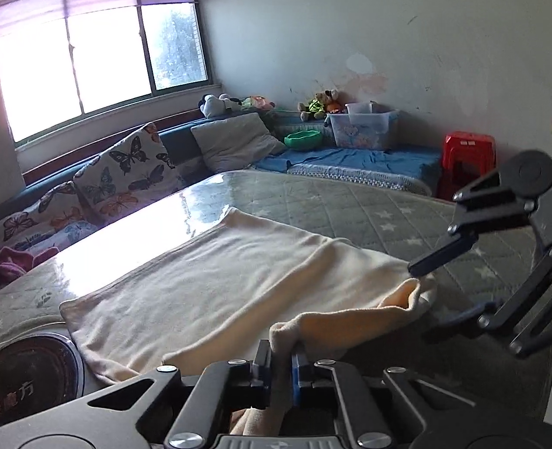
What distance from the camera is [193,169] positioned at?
2201 millimetres

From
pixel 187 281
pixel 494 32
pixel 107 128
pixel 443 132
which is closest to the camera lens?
pixel 187 281

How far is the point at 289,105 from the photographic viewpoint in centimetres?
269.2

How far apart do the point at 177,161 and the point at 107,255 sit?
1795mm

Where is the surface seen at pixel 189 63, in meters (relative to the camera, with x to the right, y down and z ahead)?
(-0.892, -1.702, 2.985)

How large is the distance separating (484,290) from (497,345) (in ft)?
0.238

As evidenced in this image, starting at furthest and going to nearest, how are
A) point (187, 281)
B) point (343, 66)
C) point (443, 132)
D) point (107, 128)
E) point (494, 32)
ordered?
point (107, 128) → point (343, 66) → point (443, 132) → point (494, 32) → point (187, 281)

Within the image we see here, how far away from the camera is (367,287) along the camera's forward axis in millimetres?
263

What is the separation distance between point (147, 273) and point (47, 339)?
153 mm

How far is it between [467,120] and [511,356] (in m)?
2.033

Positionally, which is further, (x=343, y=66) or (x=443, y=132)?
(x=343, y=66)

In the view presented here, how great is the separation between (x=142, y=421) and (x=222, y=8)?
135.47 inches

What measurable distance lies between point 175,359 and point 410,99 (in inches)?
87.75

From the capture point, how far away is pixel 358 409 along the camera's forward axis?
2.89 inches

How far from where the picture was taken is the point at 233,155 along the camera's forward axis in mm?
2234

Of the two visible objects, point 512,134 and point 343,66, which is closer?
point 512,134

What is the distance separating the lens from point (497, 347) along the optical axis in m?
0.192

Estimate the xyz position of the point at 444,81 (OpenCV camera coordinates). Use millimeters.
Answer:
(1064, -963, 1735)

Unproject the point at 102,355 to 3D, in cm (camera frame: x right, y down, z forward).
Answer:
(-15.9, 11.3, 24.3)

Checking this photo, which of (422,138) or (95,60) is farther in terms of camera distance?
(95,60)

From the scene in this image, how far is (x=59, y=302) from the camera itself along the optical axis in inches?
13.94

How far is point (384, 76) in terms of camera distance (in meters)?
2.010

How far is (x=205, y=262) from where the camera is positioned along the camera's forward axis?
0.371m
